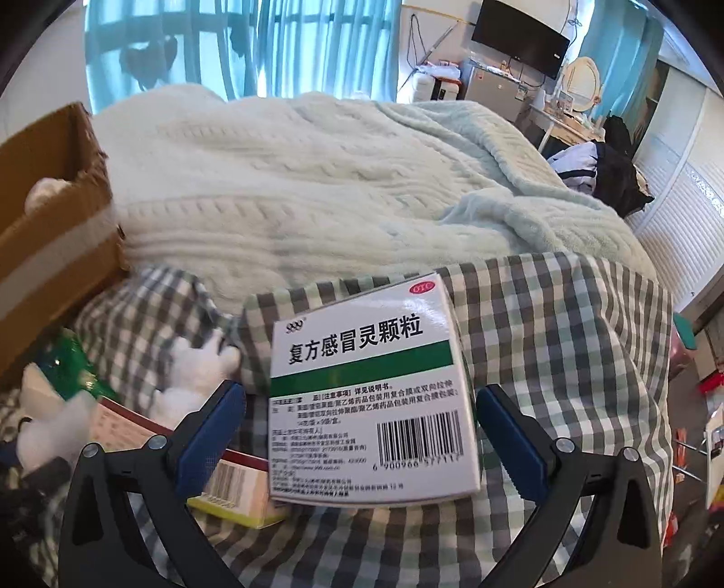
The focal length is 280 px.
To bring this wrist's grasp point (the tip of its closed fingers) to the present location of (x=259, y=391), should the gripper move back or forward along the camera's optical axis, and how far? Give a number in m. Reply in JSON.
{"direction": "forward", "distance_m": 0.033}

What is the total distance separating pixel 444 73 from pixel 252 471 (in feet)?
6.312

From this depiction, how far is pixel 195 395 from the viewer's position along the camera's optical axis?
5.26 inches

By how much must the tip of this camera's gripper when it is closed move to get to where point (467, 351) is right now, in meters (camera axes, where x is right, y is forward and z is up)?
(0.065, 0.035, 0.006)

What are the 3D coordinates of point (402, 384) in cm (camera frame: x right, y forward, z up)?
(1.2, 7.7, -2.3)

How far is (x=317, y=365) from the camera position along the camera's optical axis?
0.309 ft

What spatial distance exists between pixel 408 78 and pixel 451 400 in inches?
83.94

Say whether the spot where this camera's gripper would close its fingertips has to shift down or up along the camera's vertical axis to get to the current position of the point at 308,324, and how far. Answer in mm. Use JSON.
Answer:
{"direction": "up", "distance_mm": 29}

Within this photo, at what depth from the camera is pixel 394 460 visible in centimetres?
6.7

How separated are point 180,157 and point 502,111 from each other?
1857 millimetres

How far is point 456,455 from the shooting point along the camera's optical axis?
0.061m

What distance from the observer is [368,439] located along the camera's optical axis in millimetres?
74

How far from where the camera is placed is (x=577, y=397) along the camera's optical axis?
12.9 cm

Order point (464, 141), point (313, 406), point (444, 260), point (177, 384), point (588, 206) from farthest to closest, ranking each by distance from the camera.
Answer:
point (464, 141) > point (588, 206) > point (444, 260) > point (177, 384) > point (313, 406)

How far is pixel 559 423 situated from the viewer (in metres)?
0.123

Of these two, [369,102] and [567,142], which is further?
[567,142]

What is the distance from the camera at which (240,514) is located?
0.074 meters

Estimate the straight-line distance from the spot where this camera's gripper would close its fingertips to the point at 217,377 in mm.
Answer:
89

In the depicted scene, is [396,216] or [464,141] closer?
[396,216]

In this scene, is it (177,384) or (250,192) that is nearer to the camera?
(177,384)

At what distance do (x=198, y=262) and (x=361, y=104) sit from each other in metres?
0.482

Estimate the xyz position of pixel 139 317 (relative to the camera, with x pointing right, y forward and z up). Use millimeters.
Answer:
(-171, 165, -11)

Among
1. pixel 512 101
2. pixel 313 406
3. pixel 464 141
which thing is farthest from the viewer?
pixel 512 101

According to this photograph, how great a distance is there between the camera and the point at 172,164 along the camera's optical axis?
0.287 m

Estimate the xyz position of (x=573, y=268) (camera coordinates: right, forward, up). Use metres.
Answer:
(0.143, 0.148, 0.023)

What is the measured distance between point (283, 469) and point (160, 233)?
23.2cm

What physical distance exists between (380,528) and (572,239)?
0.777ft
